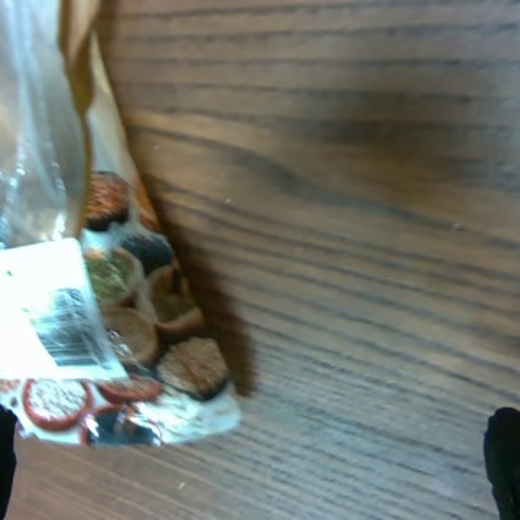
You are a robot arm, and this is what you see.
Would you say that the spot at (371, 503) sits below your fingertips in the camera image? yes
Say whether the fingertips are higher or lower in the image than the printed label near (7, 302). lower
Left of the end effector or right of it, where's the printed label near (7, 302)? left
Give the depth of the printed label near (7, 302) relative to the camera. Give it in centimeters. 13.0
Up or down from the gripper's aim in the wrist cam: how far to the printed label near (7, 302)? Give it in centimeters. up by 0.6
